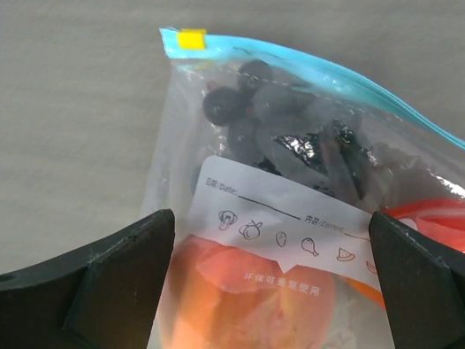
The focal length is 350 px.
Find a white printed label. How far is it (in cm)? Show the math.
Location: (250, 209)
Endpoints: (195, 189), (373, 261)
Apparent size = √((373 − 195)² + (261 − 189)²) = 192 px
Real size ≈ 7.8 cm
Distance from the camera = focal length × real size ÷ apparent size = 350 × 7.8 ÷ 192 = 14.2 cm
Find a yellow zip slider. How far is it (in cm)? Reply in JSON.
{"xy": [191, 39], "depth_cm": 18.8}
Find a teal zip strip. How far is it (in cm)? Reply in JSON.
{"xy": [329, 76], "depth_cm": 16.8}
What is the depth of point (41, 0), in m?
0.224
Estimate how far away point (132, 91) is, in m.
0.213
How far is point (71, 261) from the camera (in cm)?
8.8
